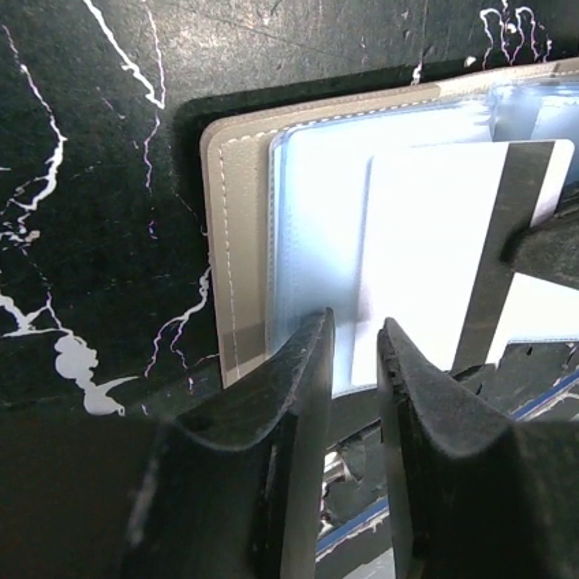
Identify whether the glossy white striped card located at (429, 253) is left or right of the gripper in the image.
Right.

